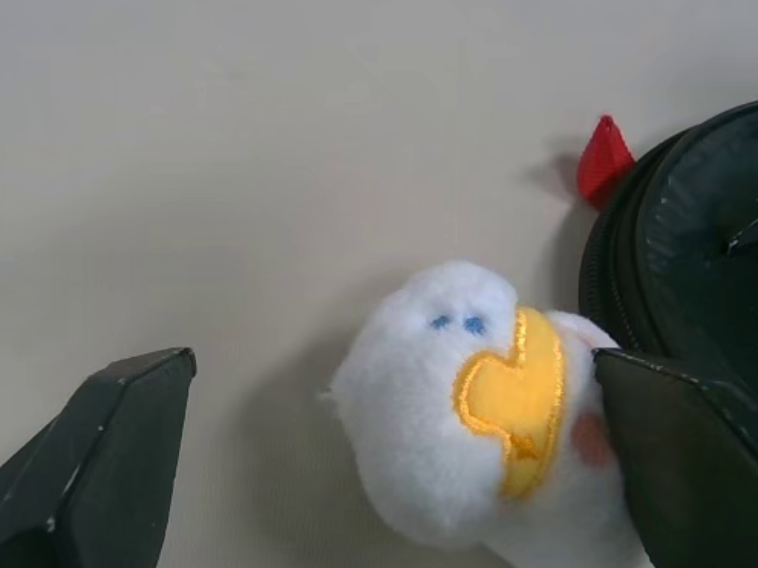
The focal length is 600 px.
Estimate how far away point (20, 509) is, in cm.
5.9
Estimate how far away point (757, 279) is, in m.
0.15
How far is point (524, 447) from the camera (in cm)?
9.5
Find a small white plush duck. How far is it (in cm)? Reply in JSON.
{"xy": [490, 421], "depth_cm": 9.6}
